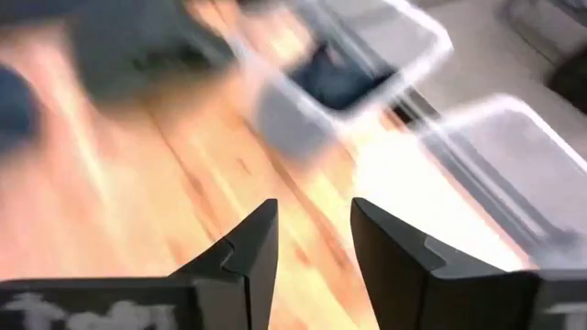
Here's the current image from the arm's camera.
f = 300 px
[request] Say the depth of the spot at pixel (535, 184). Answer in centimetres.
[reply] ~37.9 cm
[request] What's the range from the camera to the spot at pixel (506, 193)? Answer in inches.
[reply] ~16.9 in
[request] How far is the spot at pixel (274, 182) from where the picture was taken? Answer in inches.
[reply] ~16.0 in
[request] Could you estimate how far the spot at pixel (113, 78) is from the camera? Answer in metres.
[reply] ~0.424 m
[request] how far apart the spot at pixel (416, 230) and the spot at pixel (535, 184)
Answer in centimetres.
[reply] ~41.2 cm
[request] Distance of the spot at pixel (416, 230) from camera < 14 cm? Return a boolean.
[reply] true
